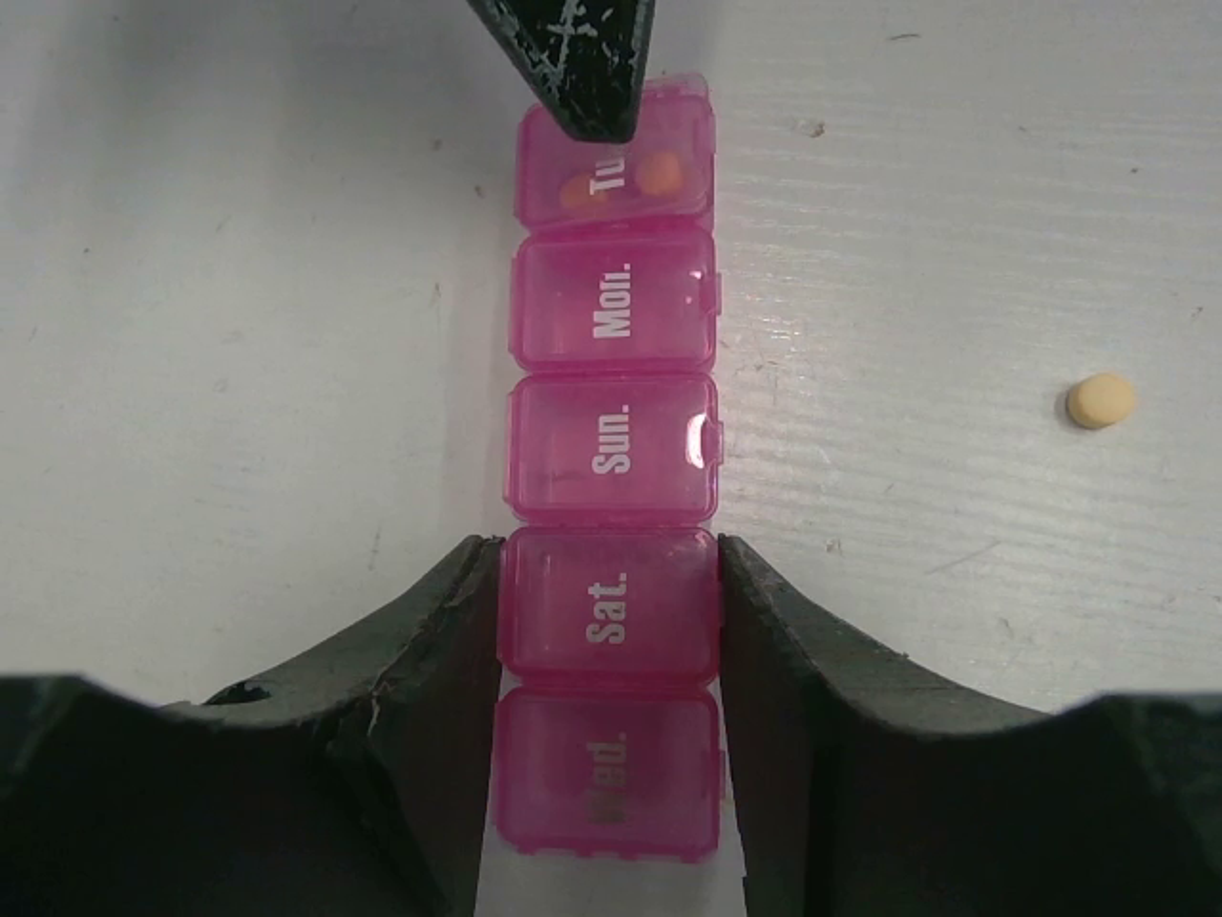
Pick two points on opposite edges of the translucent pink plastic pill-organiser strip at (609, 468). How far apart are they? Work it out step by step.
Physical size ~ 3.9 cm
Endpoints: (506, 468), (716, 468)
Apparent size = 716 - 506 = 210 px
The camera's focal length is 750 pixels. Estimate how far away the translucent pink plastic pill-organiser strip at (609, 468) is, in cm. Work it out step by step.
Distance from the camera = focal length * physical size / apparent size = 750 * 3.9 / 210 = 13.9 cm
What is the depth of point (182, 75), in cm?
19.0
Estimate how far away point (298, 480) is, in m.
0.17
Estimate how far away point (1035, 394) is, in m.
0.15
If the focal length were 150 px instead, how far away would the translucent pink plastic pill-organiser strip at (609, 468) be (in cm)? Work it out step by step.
Distance from the camera = focal length * physical size / apparent size = 150 * 3.9 / 210 = 2.8 cm
